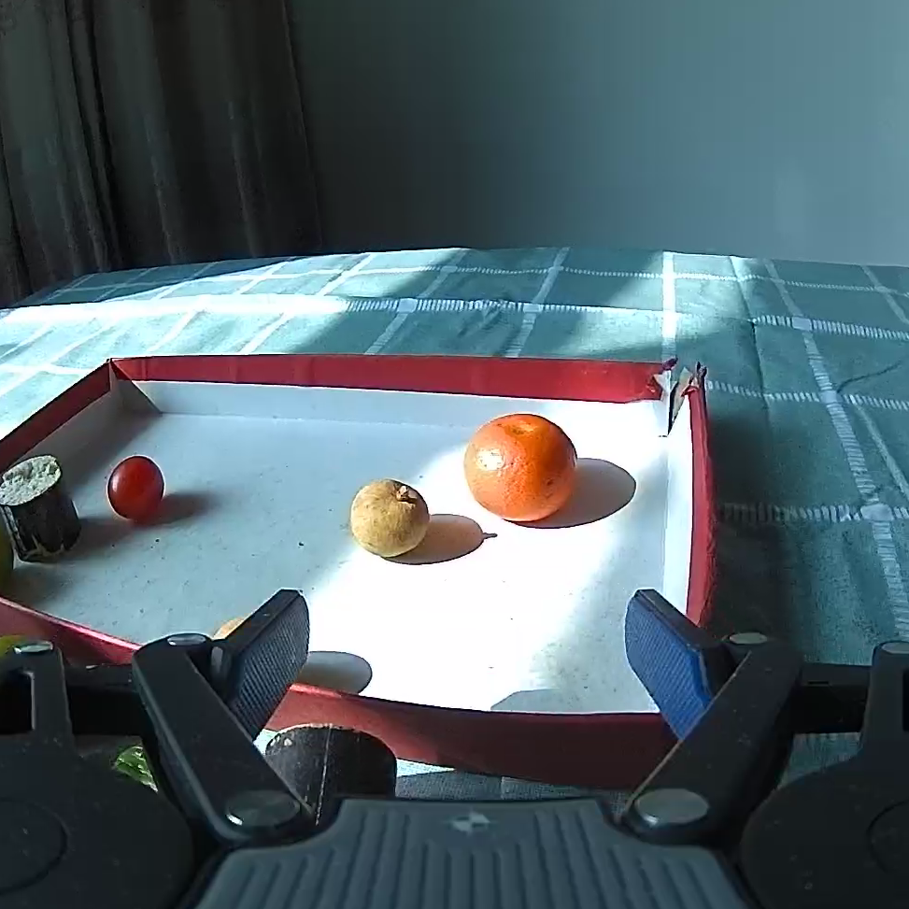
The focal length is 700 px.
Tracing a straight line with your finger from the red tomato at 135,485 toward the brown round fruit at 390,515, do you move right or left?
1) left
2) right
2) right
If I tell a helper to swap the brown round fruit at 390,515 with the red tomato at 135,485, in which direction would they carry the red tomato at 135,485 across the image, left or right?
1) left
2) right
2) right
